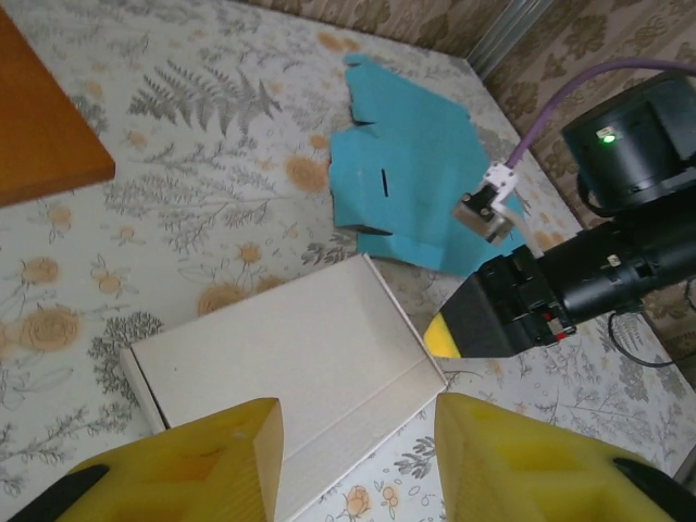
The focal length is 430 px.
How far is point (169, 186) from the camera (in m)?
0.340
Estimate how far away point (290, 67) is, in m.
0.506
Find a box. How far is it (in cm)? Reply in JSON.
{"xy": [327, 343], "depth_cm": 30.3}
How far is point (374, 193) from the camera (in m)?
0.432
